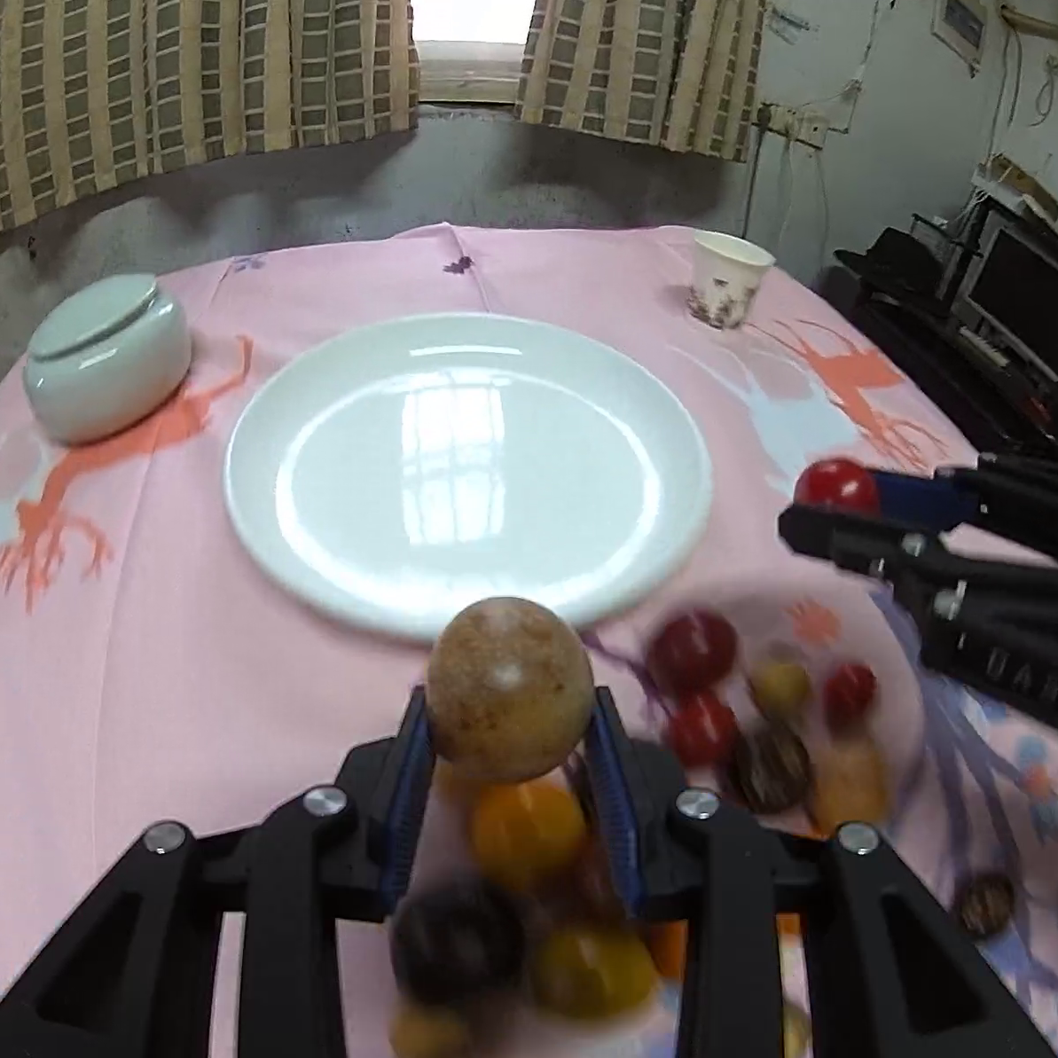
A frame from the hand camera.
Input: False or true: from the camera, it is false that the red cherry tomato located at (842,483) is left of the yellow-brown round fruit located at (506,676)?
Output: True
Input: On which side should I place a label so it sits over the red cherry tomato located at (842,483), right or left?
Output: Right
